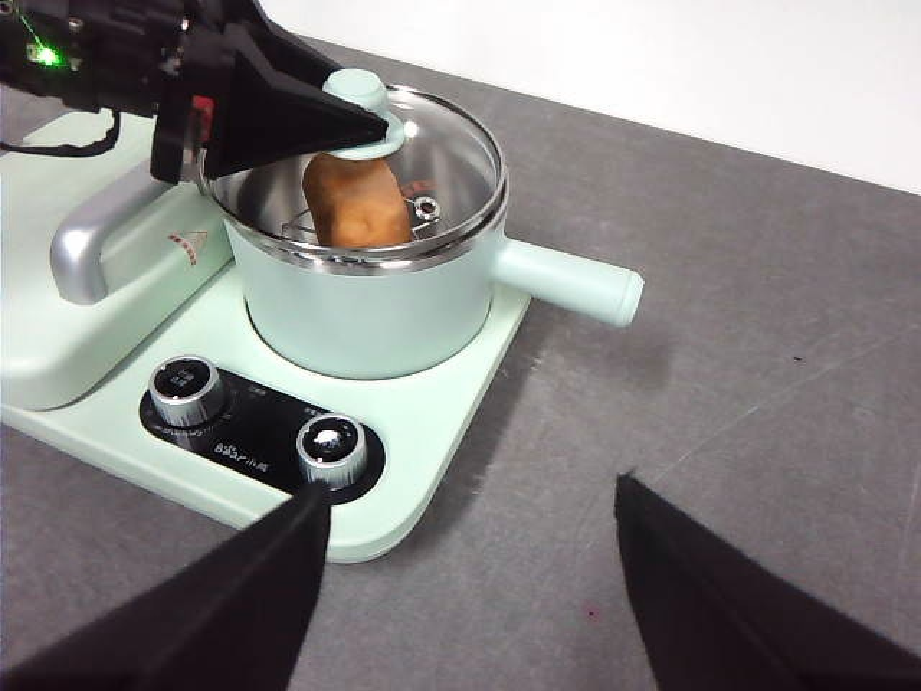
Which should be considered farther from the gripper's fingertips, the steamer or the orange-brown potato?
orange-brown potato
What camera-frame translation would place the lid seen at (445,159) exactly where the orange-brown potato seen at (357,203) is (left/right, up/down, forward/back)? (in inches) Round it. Count right and up and forward as positive.
[-2, -1, -2]
